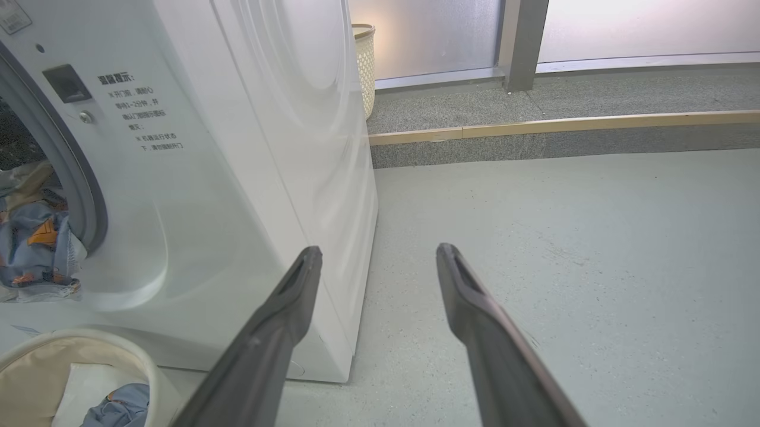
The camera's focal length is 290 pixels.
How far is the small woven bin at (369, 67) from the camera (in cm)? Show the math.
Physical size ≈ 20.7 cm
Edge pixels: (362, 23), (374, 99)
Apparent size = √((374 − 362)² + (99 − 23)²) = 77 px
Distance = focal length × physical size ÷ apparent size = 290 × 20.7 ÷ 77 = 78.0 cm
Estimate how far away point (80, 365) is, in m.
0.40
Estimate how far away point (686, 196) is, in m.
0.69
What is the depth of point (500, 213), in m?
0.73
